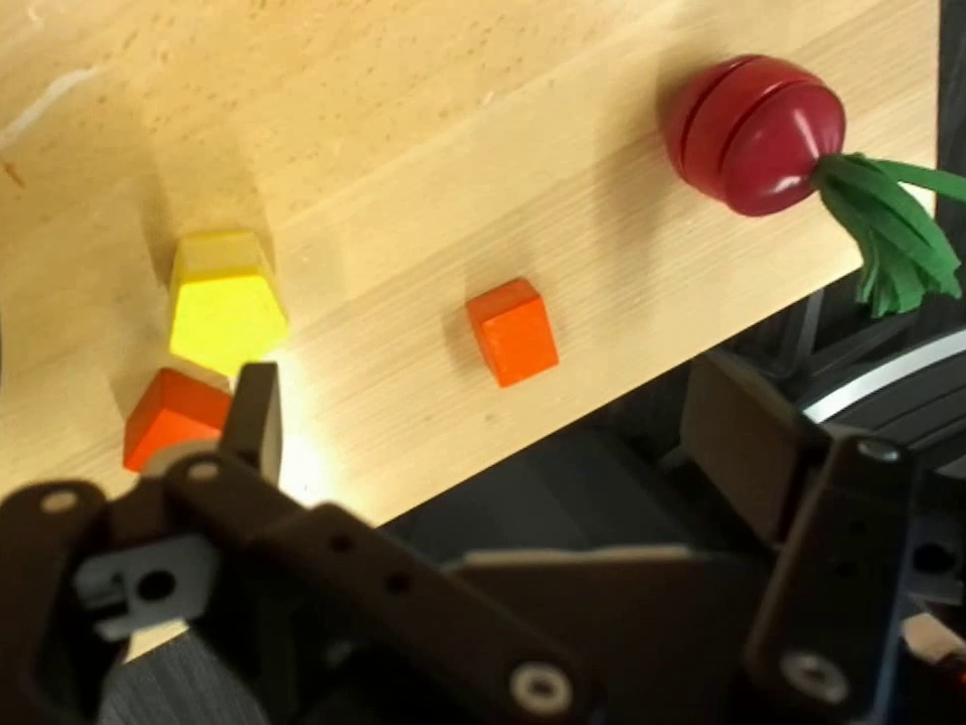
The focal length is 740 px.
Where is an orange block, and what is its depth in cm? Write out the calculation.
Location: (513, 332)
Edge pixels: (495, 288), (534, 375)
Apparent span = √((534 − 495)² + (375 − 288)²) = 95 px
Actual span ≈ 4.2 cm
Distance from the camera = focal length × actual span ÷ apparent span = 740 × 4.2 ÷ 95 = 32.7 cm
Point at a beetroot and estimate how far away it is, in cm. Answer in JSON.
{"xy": [756, 137], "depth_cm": 25.4}
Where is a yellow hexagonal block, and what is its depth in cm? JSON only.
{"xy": [225, 307], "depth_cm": 25.8}
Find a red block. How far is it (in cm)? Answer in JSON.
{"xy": [175, 417], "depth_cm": 28.9}
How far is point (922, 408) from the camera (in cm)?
101.3
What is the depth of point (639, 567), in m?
0.092
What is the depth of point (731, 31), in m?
0.285
